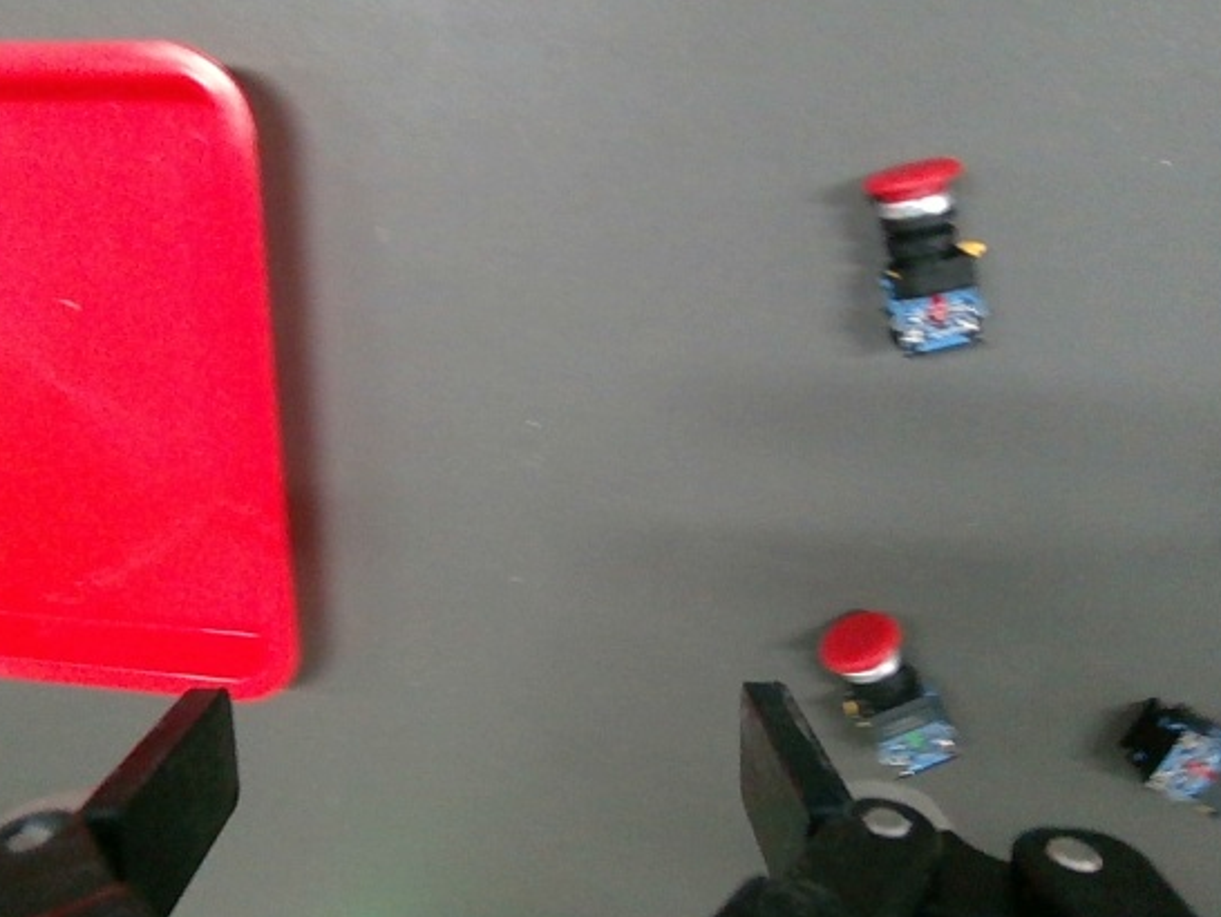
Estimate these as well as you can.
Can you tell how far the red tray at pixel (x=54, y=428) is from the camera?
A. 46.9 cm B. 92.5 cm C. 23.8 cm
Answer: A
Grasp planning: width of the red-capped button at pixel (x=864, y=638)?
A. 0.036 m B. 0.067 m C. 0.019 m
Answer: A
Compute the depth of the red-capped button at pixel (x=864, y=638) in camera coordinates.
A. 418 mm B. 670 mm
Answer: A
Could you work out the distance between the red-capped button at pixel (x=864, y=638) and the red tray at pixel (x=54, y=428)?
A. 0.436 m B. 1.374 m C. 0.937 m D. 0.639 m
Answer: A
